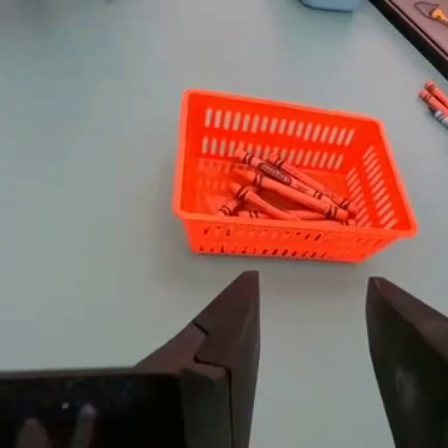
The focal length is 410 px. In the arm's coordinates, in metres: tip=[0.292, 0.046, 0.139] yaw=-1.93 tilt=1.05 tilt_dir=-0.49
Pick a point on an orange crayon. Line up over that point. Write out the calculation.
Orange crayon: at (332, 212)
Where the gripper would land: (242, 418)
Offset right in the image: about 0.056 m
Offset up in the image: about 0.139 m
Image right, in the arm's axes = (cos(yaw), sin(yaw)) = (cos(-1.93), sin(-1.93)) = (-0.352, -0.936)
Image up, in the arm's axes = (-sin(yaw), cos(yaw)) = (0.936, -0.352)
Move = offset right * image right + offset up * image up = 0.056 * (-0.352, -0.936) + 0.139 * (0.936, -0.352) = (0.110, -0.101) m
Goal = tip + move = (0.292, 0.046) + (0.110, -0.101) = (0.402, -0.055) m
Distance to move = sqrt(0.110^2 + (-0.101)^2) = 0.149 m
Lined up before moving (within 0.02 m)? 0.149 >= 0.02, so no
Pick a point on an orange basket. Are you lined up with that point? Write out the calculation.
Orange basket: at (330, 142)
Where the gripper would land: (242, 418)
Offset right in the image: about 0.054 m
Offset up in the image: about 0.198 m
Image right, in the arm's axes = (cos(yaw), sin(yaw)) = (cos(-1.93), sin(-1.93)) = (-0.352, -0.936)
Image up, in the arm's axes = (-sin(yaw), cos(yaw)) = (0.936, -0.352)
Move = offset right * image right + offset up * image up = 0.054 * (-0.352, -0.936) + 0.198 * (0.936, -0.352) = (0.166, -0.120) m
Goal = tip + move = (0.292, 0.046) + (0.166, -0.120) = (0.458, -0.074) m
Distance to move = sqrt(0.166^2 + (-0.120)^2) = 0.205 m
Lined up (within 0.02 m)? 0.205 >= 0.02, so no
